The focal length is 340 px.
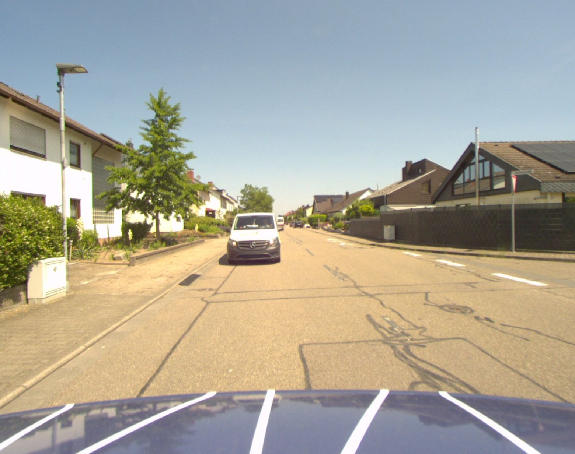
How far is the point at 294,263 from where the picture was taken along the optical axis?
41.0ft

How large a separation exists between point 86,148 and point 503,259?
19.4 m

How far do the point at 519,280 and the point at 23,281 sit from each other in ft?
35.7

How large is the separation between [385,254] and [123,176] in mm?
13709

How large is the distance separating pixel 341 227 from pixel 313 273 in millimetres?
32037

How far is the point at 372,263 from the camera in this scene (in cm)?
1202

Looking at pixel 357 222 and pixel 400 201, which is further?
pixel 400 201

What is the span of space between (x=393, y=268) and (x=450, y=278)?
77.6 inches

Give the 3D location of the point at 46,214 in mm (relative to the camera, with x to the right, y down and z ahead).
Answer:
(-5068, -263, 6784)

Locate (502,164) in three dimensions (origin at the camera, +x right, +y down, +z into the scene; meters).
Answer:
(13.00, -3.81, 21.02)

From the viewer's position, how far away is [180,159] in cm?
1811

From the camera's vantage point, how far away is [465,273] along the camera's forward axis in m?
9.84

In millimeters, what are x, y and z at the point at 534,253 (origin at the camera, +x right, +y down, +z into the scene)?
(9465, 1018, 13437)

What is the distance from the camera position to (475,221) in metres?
15.1

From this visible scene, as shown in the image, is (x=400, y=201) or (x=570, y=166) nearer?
(x=570, y=166)

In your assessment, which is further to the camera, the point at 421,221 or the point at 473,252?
the point at 421,221

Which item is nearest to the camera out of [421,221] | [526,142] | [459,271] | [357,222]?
[459,271]

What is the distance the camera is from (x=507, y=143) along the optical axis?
2401 centimetres

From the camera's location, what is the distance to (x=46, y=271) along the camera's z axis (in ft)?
20.1

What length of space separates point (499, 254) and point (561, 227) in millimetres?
2218

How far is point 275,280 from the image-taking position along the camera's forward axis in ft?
30.2

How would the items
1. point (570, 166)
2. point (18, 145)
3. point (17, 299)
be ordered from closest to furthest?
point (17, 299) < point (18, 145) < point (570, 166)

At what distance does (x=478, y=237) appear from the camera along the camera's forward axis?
14974 millimetres
